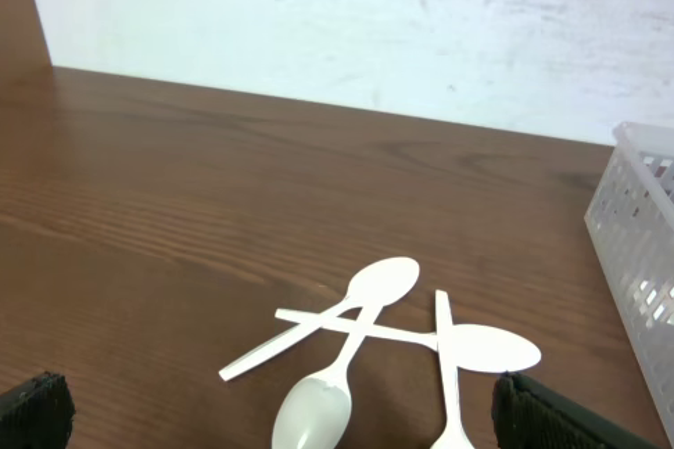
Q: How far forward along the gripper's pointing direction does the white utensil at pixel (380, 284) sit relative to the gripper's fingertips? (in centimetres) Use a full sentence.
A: Along the gripper's pointing direction, the white utensil at pixel (380, 284) lies ahead of the fingertips by 20.5cm.
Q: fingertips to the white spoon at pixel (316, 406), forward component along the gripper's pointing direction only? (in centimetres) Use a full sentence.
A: In the gripper's forward direction, the gap from the tips to the white spoon at pixel (316, 406) measures 11.2cm.
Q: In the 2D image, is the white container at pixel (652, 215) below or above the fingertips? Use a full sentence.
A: In the 2D image, the white container at pixel (652, 215) is above the fingertips.
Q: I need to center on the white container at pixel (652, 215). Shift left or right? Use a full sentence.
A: For alignment with the white container at pixel (652, 215), the direction of travel is right.
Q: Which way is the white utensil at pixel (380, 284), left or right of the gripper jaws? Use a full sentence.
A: Relative to the end effector, the white utensil at pixel (380, 284) falls on the right.
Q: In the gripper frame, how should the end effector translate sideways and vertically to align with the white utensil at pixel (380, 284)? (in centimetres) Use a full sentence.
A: To line the gripper up with the white utensil at pixel (380, 284) in its own frame, it should move 7.5cm right and 9.9cm down.
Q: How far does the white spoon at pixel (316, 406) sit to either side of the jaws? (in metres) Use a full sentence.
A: The lateral move that lines the hand up with the white spoon at pixel (316, 406) is 0.023m right.
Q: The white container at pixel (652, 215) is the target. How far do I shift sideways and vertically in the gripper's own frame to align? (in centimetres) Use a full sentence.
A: The sideways and vertical offset from the gripper's axis to the white container at pixel (652, 215) is 24.9cm right and 4.4cm down.
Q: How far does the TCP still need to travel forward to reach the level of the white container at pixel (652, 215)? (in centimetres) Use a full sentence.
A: For the fingertips to be even with the white container at pixel (652, 215), the arm must advance 20.2cm.
